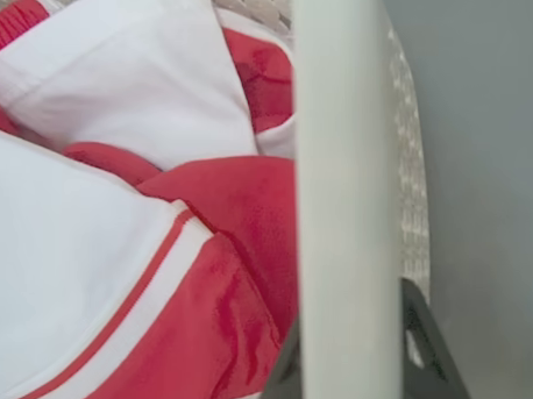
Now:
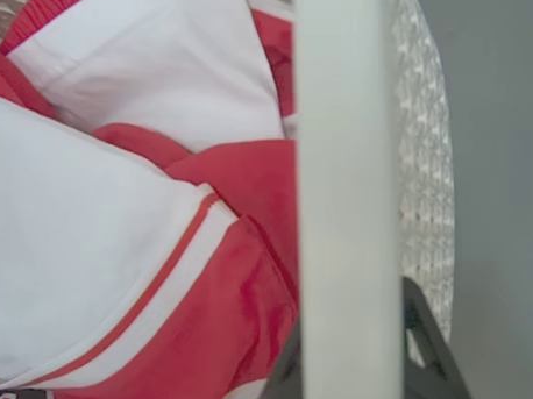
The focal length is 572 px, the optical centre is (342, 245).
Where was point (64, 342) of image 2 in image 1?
moved
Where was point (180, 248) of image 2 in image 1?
moved
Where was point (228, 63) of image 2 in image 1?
moved
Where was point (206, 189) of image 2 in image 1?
moved
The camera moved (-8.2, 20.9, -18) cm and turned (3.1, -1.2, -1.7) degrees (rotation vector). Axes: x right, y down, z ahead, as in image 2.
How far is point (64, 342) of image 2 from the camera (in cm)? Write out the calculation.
In image 1: it moved, so can't triangulate
Estimated depth ~ 18.3 cm
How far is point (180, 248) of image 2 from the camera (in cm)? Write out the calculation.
In image 1: it moved, so can't triangulate
Estimated depth ~ 17.6 cm
